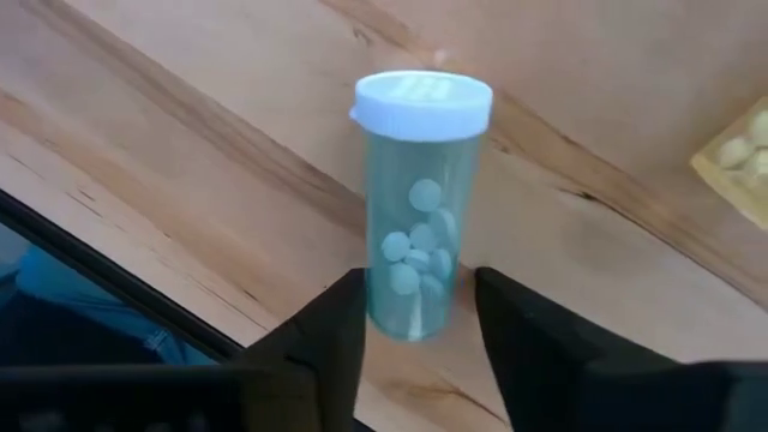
How far is the white cap displaced sideways from the gripper fingers? I need it in inches. Number only. Positive means right. Answer: -0.2
How much must you move, and which ways, to put your fingers on the blue-green medicine bottle? I need it in inches. Number only. Use signs: + is right and down and forward. Answer: -0.1, -1.0, -0.5
Does pointing the jaws straight at the white cap require an upward or a downward shift in the gripper camera image? Answer: up
